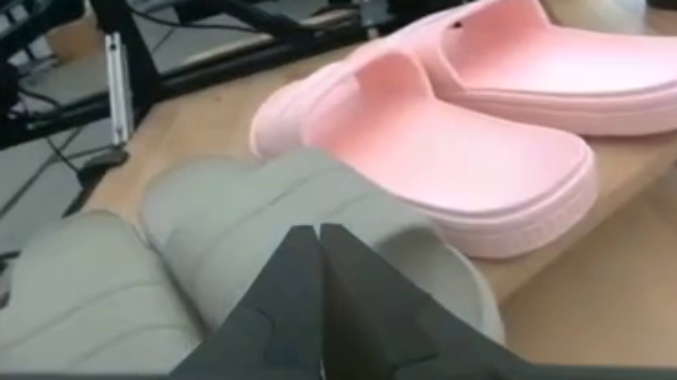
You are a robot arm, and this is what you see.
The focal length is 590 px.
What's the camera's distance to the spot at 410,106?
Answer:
0.357 meters
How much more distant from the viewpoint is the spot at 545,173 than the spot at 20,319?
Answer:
0.040 meters
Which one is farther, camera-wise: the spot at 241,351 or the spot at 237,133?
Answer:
The spot at 237,133
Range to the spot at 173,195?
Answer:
0.347 meters
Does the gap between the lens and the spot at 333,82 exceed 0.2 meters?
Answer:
Yes
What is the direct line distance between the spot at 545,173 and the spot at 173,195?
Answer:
0.204 meters
